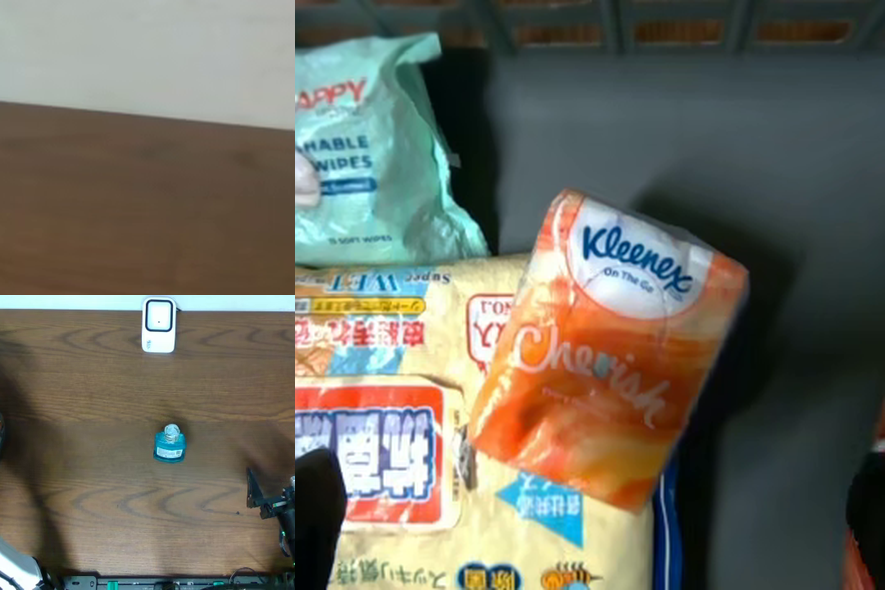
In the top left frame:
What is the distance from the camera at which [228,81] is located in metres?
0.59

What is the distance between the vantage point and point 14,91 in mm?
596

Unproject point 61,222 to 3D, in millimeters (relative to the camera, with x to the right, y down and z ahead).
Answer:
(-67, 58, 415)

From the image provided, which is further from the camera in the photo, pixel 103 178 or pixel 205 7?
pixel 205 7

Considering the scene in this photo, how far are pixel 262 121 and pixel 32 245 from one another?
317mm

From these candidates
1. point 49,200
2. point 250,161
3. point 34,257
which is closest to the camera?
point 34,257

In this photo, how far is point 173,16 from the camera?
1.842 ft

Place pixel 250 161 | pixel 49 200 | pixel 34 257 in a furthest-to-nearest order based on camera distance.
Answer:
pixel 250 161 > pixel 49 200 > pixel 34 257

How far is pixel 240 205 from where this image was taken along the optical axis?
47.1cm

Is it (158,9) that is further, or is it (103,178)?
(158,9)

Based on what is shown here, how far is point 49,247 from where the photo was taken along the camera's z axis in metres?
0.39

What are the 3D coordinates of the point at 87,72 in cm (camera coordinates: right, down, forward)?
(-6.5, -7.9, 58.7)

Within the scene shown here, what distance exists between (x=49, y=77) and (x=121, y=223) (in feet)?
0.75

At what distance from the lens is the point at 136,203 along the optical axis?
0.45m

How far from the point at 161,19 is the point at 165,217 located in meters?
0.22

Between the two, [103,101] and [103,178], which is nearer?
[103,178]

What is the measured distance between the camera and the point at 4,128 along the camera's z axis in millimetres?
545

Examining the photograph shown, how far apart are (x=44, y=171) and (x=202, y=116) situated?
0.20m

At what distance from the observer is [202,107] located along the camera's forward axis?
0.60 metres

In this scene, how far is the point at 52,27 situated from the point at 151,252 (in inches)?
10.99

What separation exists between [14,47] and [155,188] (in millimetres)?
227

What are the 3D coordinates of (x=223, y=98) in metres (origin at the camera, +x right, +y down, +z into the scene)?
(0.075, -0.050, 0.600)

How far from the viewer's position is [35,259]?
371 mm
